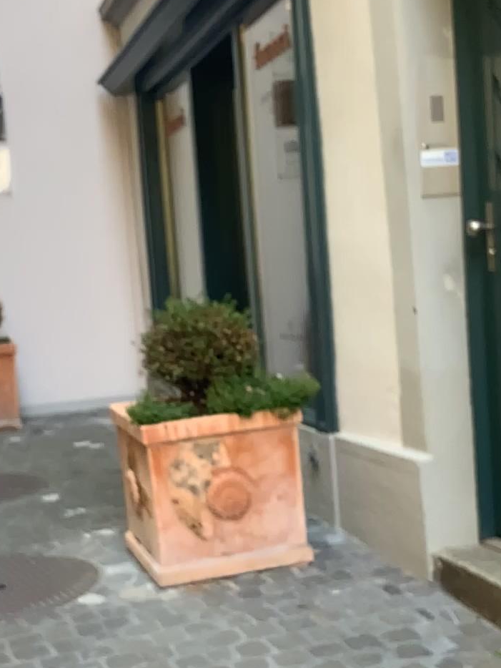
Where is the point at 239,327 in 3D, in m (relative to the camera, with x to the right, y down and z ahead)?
(-0.04, -0.02, 4.00)

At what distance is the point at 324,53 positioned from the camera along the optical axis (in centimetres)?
413

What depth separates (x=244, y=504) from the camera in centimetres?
391

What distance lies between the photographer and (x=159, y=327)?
13.3ft

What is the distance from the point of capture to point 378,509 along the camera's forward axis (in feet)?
13.3

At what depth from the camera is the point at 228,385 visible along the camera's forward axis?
3.93 m

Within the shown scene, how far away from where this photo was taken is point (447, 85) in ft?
12.0

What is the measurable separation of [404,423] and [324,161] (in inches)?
42.8

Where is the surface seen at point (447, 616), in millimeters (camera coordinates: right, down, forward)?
(583, 834, 3409)

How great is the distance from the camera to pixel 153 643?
11.0ft

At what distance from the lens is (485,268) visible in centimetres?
380

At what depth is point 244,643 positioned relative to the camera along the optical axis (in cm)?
330

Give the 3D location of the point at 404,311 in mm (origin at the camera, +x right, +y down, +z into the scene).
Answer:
(484, -70, 3680)
